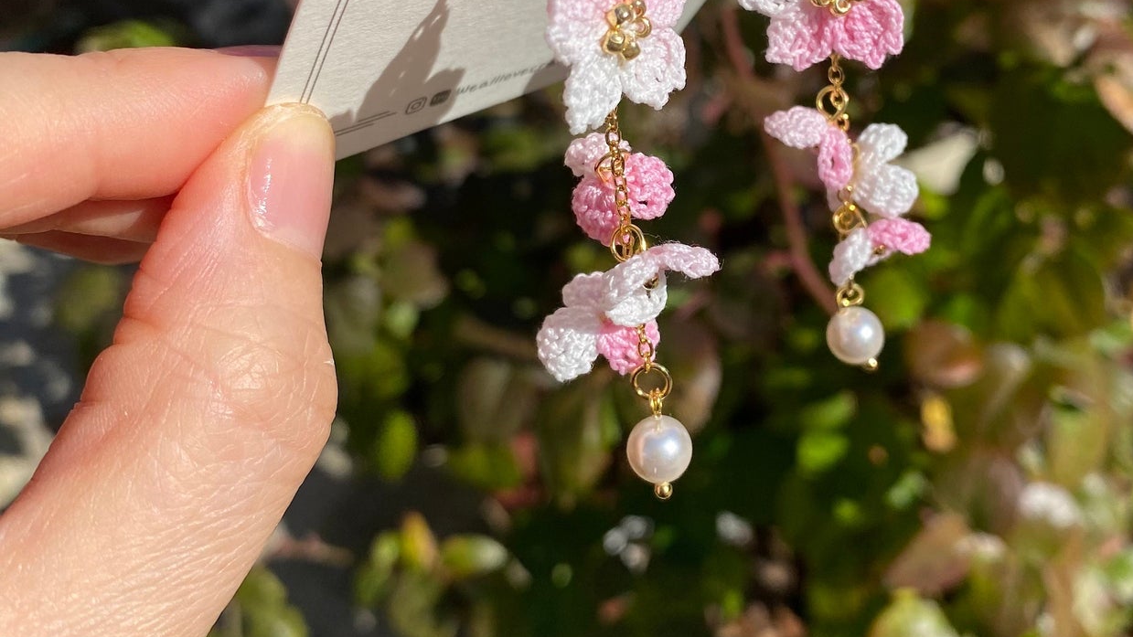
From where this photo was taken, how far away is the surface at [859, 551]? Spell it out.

Two hundred seventy-eight millimetres

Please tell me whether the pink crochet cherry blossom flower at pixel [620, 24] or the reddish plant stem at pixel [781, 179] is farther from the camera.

The reddish plant stem

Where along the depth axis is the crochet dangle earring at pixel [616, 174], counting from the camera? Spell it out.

One hundred sixty-eight millimetres

